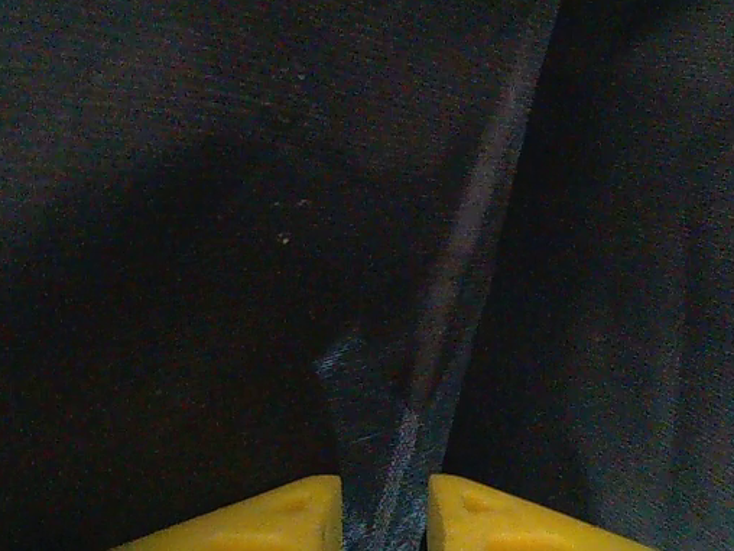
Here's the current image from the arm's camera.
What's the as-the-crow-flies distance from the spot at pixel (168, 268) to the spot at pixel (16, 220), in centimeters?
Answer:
2 centimeters
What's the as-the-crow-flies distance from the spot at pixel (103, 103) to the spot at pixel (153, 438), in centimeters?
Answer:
4 centimeters
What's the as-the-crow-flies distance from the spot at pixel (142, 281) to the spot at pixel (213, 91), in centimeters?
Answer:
3 centimeters
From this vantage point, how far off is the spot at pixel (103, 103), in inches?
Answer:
3 inches
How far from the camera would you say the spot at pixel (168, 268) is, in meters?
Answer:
0.08 meters
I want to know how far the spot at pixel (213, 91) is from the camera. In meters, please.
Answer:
0.08 meters
